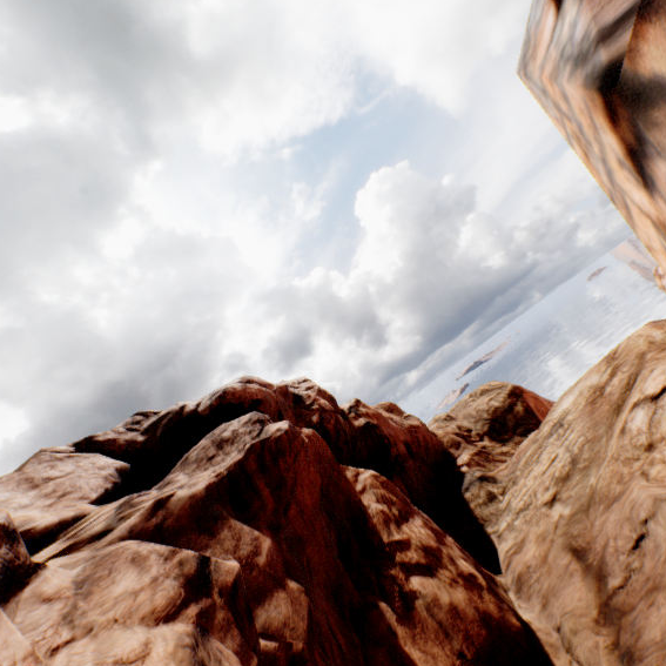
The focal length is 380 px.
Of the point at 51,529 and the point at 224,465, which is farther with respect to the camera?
the point at 224,465

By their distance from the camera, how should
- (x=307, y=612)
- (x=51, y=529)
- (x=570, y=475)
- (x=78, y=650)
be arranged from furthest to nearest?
(x=570, y=475) > (x=51, y=529) > (x=307, y=612) > (x=78, y=650)

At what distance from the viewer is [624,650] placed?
6376 millimetres

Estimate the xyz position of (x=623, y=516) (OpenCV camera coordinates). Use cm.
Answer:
(593, 376, 788)

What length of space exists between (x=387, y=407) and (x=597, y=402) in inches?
627

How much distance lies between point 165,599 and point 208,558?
0.98 m

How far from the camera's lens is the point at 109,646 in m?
2.49

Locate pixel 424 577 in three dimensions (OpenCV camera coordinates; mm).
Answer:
(2213, 5956, 9229)

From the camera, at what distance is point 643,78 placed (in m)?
3.03

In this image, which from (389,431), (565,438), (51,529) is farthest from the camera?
(389,431)

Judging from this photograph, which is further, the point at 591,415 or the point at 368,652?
the point at 591,415

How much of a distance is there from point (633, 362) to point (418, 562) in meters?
8.68

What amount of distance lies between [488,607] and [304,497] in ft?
15.8

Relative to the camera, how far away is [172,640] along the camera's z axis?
267 cm

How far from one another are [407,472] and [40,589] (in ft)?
55.6

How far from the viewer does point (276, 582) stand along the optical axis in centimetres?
599

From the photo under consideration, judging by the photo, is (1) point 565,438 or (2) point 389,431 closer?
(1) point 565,438

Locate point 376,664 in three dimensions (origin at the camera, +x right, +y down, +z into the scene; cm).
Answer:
(77, 599, 682)

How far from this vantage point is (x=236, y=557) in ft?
19.9

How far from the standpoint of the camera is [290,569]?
6.85m

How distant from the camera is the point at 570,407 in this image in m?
14.1

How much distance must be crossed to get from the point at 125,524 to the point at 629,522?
937 centimetres

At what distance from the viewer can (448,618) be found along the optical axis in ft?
26.8
